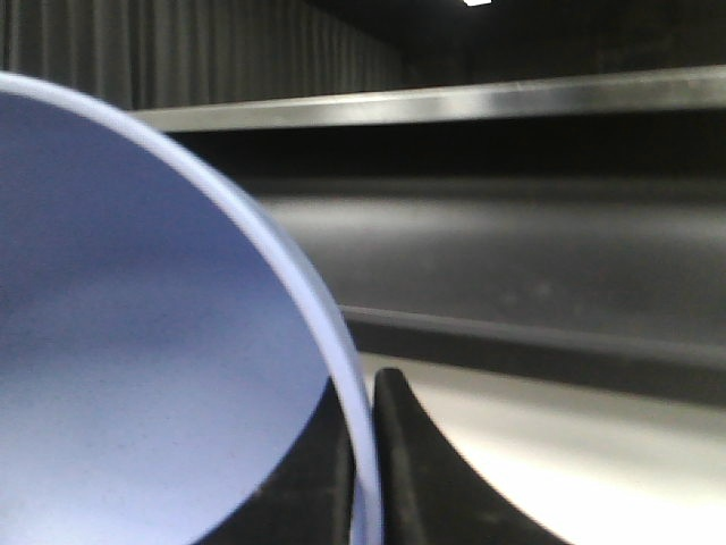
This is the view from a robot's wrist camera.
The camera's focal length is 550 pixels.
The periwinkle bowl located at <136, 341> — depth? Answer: About 14.6 cm.
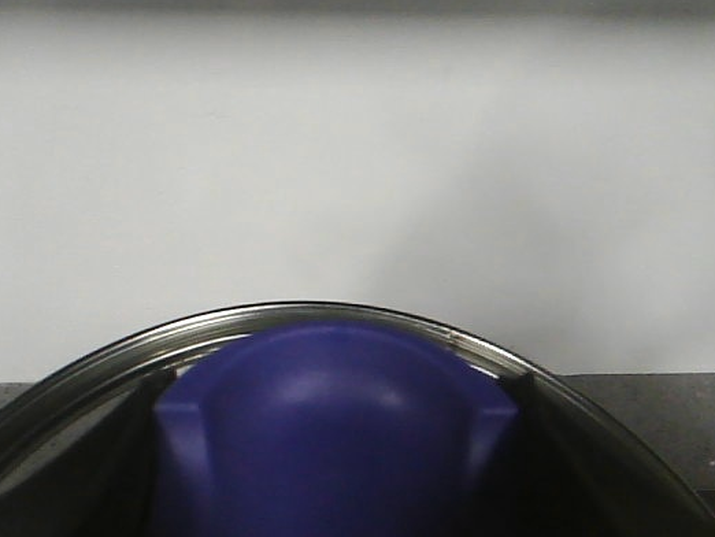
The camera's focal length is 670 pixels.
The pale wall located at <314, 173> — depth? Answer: About 39.5 cm.
